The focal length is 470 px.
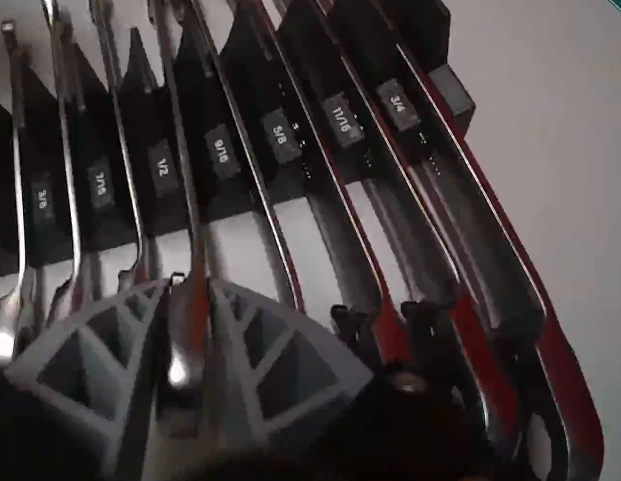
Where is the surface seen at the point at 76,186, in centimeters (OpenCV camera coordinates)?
(-6.7, -1.4, 12.7)

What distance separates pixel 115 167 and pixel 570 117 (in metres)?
0.161

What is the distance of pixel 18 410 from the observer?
0.202 feet

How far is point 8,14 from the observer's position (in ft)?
0.572

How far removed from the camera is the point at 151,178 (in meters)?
0.129

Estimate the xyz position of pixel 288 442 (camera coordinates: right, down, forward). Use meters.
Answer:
(-0.003, 0.030, 0.072)

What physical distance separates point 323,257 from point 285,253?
2.0 cm

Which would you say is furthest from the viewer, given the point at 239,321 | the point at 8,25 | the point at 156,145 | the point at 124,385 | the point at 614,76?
the point at 614,76

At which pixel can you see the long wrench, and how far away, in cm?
(182, 152), 13.1 cm

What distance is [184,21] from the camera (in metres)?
0.157

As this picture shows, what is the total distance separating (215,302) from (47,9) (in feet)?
0.487

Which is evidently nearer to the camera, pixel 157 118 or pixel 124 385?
pixel 124 385

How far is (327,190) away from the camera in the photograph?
0.455 feet

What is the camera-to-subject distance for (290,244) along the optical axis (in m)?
0.149

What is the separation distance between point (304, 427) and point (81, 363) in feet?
0.133

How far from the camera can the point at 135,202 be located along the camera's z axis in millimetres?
130

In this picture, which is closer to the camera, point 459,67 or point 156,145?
point 156,145

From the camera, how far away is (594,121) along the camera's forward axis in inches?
7.00
